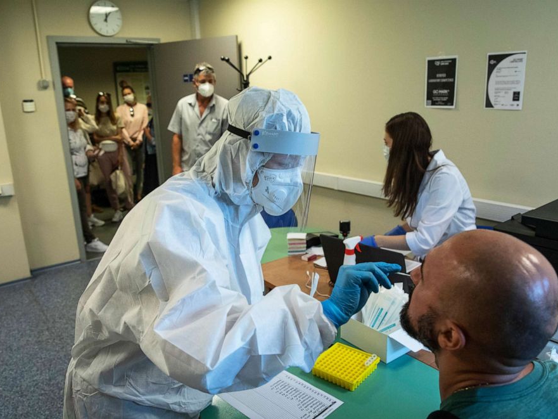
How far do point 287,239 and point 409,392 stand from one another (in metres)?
1.23

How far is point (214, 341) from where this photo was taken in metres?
0.88

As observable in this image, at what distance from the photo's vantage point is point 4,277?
389cm

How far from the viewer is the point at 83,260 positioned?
4.44 m

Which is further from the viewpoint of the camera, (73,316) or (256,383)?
(73,316)

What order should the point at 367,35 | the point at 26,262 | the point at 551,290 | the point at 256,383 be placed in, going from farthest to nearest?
1. the point at 26,262
2. the point at 367,35
3. the point at 256,383
4. the point at 551,290

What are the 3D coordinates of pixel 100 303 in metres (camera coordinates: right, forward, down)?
(-0.44, 1.08, 0.23)

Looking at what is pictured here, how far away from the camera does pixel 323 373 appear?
4.23 feet

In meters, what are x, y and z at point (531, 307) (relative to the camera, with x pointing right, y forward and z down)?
(0.45, 0.76, 0.17)

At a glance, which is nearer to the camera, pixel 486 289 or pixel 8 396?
pixel 486 289

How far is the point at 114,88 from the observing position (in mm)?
7192

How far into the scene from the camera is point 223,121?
4.01 meters

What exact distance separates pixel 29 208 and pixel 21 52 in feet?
4.56

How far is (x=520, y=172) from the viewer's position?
8.54 ft

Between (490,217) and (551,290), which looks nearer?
(551,290)

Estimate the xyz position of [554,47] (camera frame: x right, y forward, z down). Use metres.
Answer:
(1.52, 2.37, -0.90)

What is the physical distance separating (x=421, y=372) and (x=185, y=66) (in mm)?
4046

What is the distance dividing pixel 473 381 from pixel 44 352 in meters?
2.83

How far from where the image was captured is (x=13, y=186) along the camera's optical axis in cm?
380

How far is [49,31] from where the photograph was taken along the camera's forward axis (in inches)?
158

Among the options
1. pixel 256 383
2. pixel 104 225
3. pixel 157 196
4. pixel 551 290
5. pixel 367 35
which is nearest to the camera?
pixel 551 290

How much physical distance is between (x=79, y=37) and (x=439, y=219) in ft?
12.3

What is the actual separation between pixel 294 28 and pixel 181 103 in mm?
1253
